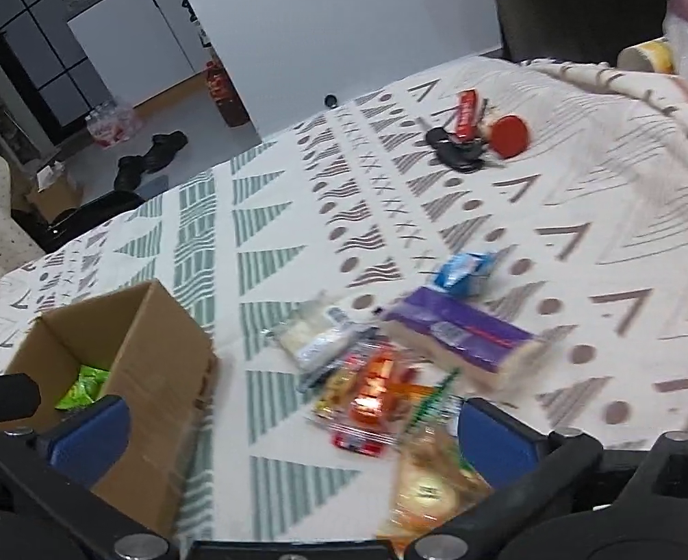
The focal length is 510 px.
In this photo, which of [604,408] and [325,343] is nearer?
[604,408]

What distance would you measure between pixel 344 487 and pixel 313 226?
0.287m

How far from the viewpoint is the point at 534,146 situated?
1.550 feet

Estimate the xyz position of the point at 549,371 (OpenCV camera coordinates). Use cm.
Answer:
(13.2, 5.8, 30.5)

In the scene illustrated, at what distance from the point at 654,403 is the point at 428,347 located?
0.157 m

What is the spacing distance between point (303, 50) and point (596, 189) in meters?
1.338

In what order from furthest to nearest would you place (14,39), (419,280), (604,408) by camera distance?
(14,39) → (419,280) → (604,408)

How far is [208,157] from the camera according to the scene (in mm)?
1920

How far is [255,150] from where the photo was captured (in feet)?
2.295

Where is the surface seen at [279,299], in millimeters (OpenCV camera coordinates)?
(-58, 18, 458)

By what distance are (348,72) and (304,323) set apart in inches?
54.91

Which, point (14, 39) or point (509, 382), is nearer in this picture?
point (509, 382)

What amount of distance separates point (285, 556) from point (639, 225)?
1.256 ft

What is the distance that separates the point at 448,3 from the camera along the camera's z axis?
1.479 m

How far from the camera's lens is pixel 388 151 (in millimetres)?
564

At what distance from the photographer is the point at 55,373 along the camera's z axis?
16.23 inches

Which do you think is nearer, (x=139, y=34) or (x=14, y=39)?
(x=139, y=34)

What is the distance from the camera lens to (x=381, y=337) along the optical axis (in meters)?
0.384

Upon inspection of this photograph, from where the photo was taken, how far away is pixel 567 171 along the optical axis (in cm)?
42.8

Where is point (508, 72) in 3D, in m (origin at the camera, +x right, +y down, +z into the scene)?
(0.200, -0.242, 0.549)

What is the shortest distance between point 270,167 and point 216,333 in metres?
0.276

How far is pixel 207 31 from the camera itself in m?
1.405

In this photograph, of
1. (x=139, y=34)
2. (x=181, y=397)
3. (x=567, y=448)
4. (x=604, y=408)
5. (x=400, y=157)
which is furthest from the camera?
(x=139, y=34)
